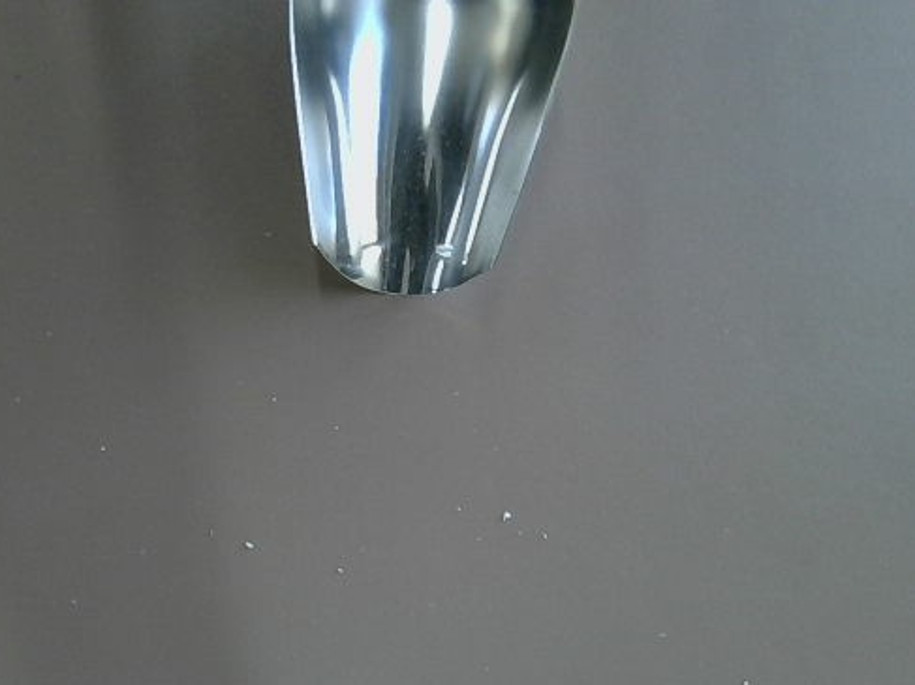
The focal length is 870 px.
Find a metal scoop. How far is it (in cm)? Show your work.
Position in the image: (425, 94)
Edges: (303, 147), (534, 147)
Size in pixels = 534 - 303 = 231 px
Physical size: about 8.2 cm
Distance = focal length * physical size / size in pixels = 870 * 8.2 / 231 = 30.9 cm
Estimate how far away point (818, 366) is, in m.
0.34
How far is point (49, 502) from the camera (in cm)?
34.0
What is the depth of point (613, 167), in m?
0.34
